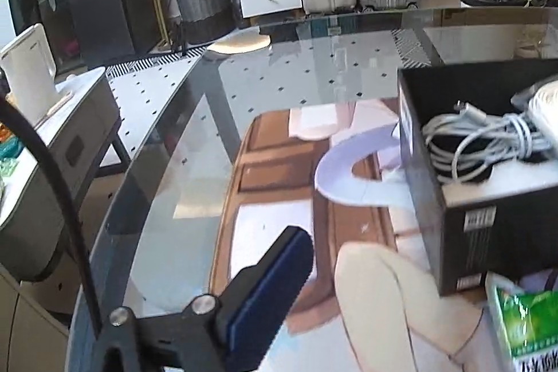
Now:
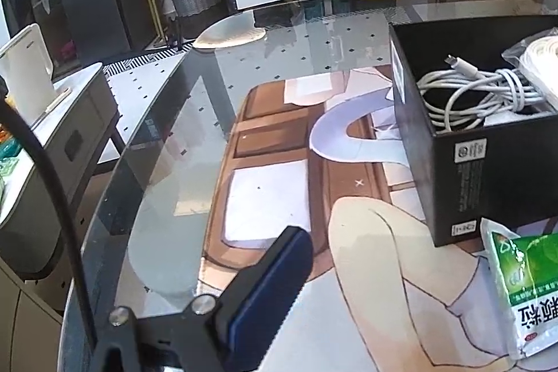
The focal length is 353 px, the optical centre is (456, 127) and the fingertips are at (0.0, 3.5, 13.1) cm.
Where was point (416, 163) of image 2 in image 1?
[422, 209]
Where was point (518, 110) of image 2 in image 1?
[525, 158]
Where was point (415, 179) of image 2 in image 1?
[420, 226]
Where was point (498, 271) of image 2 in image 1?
[501, 325]
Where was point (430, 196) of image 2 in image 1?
[437, 249]
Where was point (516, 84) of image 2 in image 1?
[524, 130]
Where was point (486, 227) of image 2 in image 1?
[491, 282]
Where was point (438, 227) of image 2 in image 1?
[444, 279]
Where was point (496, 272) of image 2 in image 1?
[499, 325]
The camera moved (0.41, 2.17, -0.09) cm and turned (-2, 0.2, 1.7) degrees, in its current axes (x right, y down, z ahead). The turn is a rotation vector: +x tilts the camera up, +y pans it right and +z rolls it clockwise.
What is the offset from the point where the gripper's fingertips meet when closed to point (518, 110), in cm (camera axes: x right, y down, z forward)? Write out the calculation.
Match in image 1: (525, 158)
Lens distortion: small
With the camera's turn undone = (525, 158) rotated by (2, -0.2, -1.7) degrees = (524, 144)
Parallax in y = 144 - 110 = 34 px
Pixels from centre = 144 - 127 = 17 px
Depth = (focal length × move down - pixels from centre × move ahead) / parallax = (353 × 2.17 - 17 × (-0.09)) / 34 = (766.01 - (-1.53)) / 34 = 767.54 / 34 = 22.6 cm
Right of the camera = (x - centre x) × depth / focal length = (518 - 456) × 22.6 / 353 = 4.0 cm
Down from the camera = (y - centre y) × depth / focal length = (110 - 127) × 22.6 / 353 = -1.1 cm
Offset = (right, down, depth) - fingertips = (4.0, -1.1, 22.6) - (0.0, 3.5, 13.1) = (4.0, -4.6, 9.5) cm
Would closing now pinch that exact spot? no
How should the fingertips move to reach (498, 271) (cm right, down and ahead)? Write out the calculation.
Match in image 1: (501, 325)
Lens distortion: too large to triangulate
Depth ≈ 15.4 cm
Right of the camera ≈ 1.9 cm
Down from the camera ≈ 6.7 cm
Offset = (right, down, depth) - fingertips = (1.9, 6.7, 15.4) - (0.0, 3.5, 13.1) = (1.9, 3.2, 2.3) cm
Would closing now pinch that exact spot? no
